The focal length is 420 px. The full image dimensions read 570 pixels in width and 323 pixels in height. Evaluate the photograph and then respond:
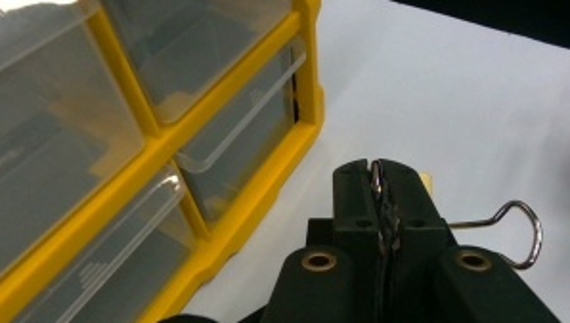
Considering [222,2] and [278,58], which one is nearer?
[222,2]

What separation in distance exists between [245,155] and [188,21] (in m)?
0.107

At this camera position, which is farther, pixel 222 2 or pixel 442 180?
pixel 442 180

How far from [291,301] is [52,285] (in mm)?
142

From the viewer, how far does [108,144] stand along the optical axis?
17.5cm

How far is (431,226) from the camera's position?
8.1 centimetres

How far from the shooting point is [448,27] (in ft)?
1.435

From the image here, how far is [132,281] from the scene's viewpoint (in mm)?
223

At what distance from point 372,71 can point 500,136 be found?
13.5 cm

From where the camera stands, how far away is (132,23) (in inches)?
6.43

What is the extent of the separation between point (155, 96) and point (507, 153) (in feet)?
0.903

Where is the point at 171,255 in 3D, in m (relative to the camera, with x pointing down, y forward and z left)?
(0.054, 0.245, 0.064)

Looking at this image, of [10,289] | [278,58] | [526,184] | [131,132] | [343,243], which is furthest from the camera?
[526,184]

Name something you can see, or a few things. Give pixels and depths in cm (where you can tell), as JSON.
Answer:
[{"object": "thin metal wire hook", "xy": [513, 234]}, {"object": "yellow drawer cabinet", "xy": [217, 239], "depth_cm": 27.0}]

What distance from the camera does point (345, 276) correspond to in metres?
0.070

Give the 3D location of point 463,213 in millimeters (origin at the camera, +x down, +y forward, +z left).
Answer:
(38, 292, -132)

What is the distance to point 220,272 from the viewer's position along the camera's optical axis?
0.281 m

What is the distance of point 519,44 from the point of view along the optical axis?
1.343 feet
